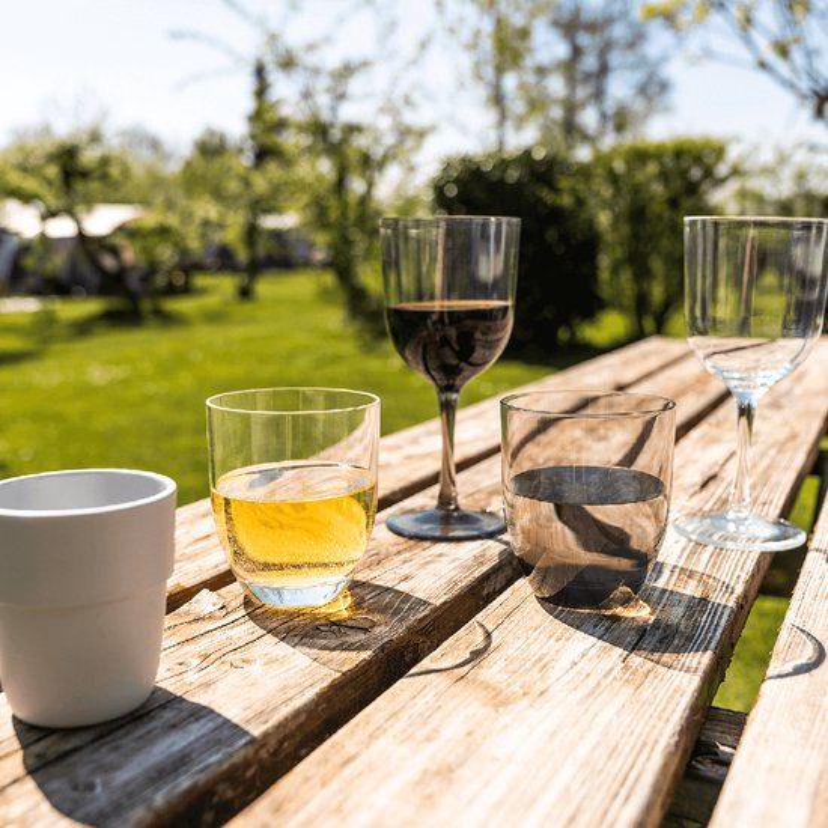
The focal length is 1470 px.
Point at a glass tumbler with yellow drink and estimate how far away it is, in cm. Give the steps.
Position in the image: (294, 488)
Edge pixels: (292, 389), (295, 607)
Apparent size = √((295 - 292)² + (607 - 389)²) = 218 px
True size ≈ 10.5 cm
Depth = focal length × true size / apparent size = 1470 × 10.5 / 218 = 70.8 cm
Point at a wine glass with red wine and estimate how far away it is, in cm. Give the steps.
Position in the image: (449, 330)
Edge pixels: (446, 538), (449, 216)
Apparent size = √((449 - 446)² + (538 - 216)²) = 322 px
True size ≈ 18.6 cm
Depth = focal length × true size / apparent size = 1470 × 18.6 / 322 = 84.9 cm
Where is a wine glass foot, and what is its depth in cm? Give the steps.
Position in the image: (739, 532)
Edge pixels: (673, 526), (806, 538)
Apparent size = √((806 - 673)² + (538 - 526)²) = 134 px
True size ≈ 7.5 cm
Depth = focal length × true size / apparent size = 1470 × 7.5 / 134 = 82.3 cm
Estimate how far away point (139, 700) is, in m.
0.624
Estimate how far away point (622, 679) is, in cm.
65.2
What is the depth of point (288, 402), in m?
0.729
